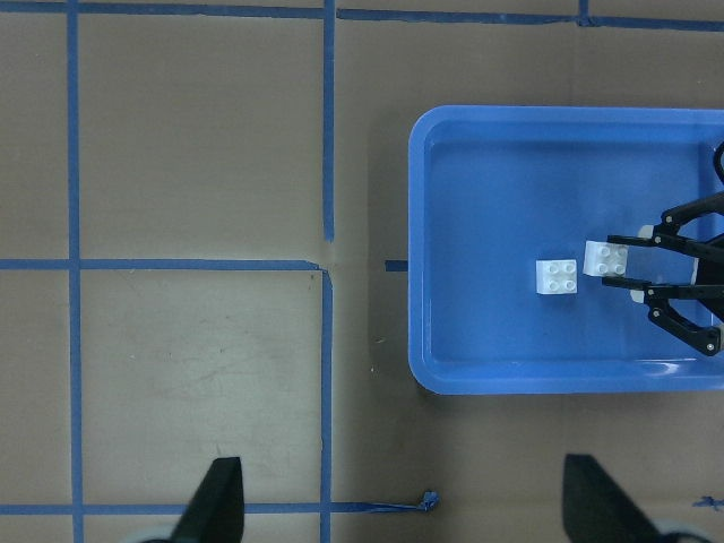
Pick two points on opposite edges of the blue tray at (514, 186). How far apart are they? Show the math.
Actual size ≈ 25.7 cm
Opposite edges: (566, 108), (566, 391)
Size in the image = 391 − 108 = 283 px
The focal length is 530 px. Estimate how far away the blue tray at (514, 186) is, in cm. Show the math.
Depth = focal length × actual size ÷ size in the image = 530 × 25.7 ÷ 283 = 48.1 cm
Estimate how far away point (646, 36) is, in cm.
49.0
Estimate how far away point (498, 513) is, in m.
0.529
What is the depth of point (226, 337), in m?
0.506
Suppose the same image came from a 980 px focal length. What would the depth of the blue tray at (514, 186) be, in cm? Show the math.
Depth = focal length × actual size ÷ size in the image = 980 × 25.7 ÷ 283 = 89.0 cm
